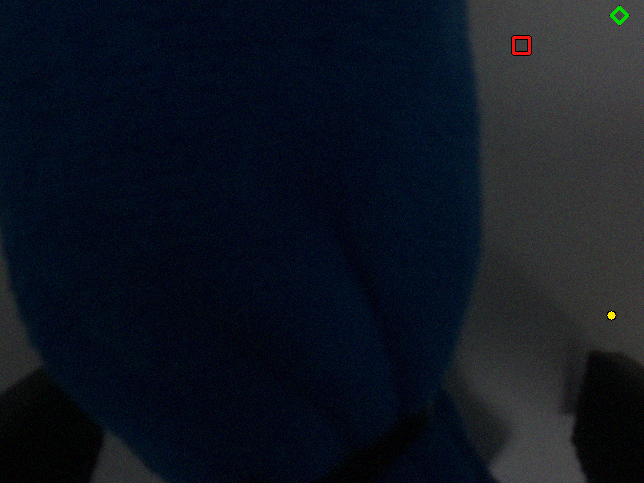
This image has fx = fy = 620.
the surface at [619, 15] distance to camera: 0.118 m
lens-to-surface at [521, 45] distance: 0.119 m
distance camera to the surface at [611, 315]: 0.126 m
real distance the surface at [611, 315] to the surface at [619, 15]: 0.057 m
